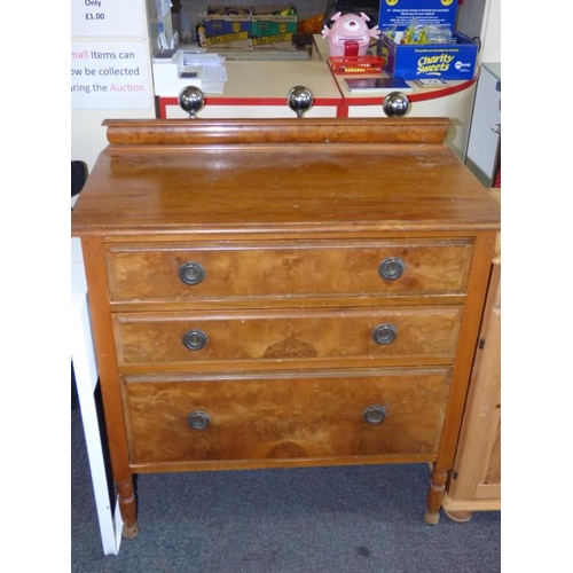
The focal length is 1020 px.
- Give me the range from the camera to the piggy bank at (x=350, y=34). Roughly is fine.
- 12 feet
- From where the camera is, is the top drawer at (x=284, y=271) the more distant one compared to the point at (x=473, y=139)? (Y/N)
- N
- what is distance of the middle drawer at (x=285, y=336) to the camera
Roughly is fine.
- 7 feet
- Relative to the camera, is the point at (x=230, y=478) farther off than the point at (x=409, y=295)? (Y/N)
- Y
- Estimate, in the real 3D scene, the distance from the wooden chest of drawers at (x=282, y=293) to the piggy bank at (x=350, y=34). Roughly is fine.
- 6 feet
- Give the depth of the wooden chest of drawers at (x=282, y=293) relative to the camera. Roughly is fine.
- 7 feet
- distance camera the point at (x=261, y=161)
Roughly is fine.
- 8 feet
- Based on this photo, what's the distance between the point at (x=473, y=139) and the middle drawer at (x=285, y=336)? Roughly is fine.
- 5 feet
